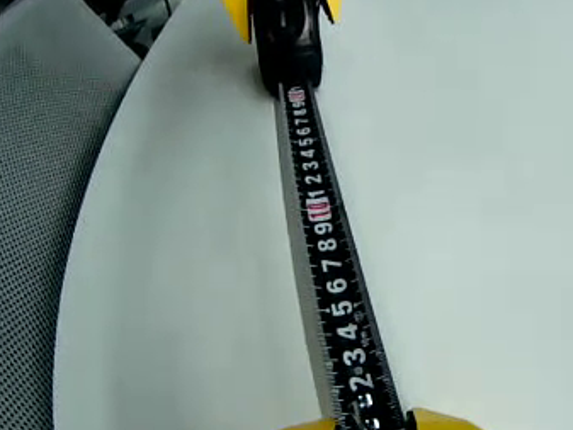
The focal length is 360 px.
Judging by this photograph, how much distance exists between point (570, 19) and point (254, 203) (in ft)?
1.54

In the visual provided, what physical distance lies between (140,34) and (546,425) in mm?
1761

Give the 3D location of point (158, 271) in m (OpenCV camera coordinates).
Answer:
(-0.069, 0.028, 0.183)

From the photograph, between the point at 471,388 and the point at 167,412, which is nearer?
the point at 471,388

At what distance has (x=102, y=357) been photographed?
159 mm

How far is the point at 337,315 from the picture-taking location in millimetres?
132

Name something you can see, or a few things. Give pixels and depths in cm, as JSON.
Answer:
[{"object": "case", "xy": [284, 22], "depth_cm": 21.8}, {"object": "blade", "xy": [323, 235], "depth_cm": 16.0}]

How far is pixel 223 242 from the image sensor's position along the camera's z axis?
0.606 ft

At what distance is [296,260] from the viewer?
0.17m

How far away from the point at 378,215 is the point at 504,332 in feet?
0.27

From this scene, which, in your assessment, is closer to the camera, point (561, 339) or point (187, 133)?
point (561, 339)

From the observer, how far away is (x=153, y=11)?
142.6 cm

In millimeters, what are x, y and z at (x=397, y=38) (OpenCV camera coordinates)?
(91, -164, 289)

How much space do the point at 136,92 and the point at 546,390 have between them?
382 millimetres

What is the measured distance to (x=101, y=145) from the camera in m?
0.30

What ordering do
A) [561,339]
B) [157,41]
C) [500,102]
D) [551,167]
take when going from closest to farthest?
[561,339] < [551,167] < [500,102] < [157,41]

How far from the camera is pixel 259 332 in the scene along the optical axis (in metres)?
0.15

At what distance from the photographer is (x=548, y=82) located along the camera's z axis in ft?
0.74
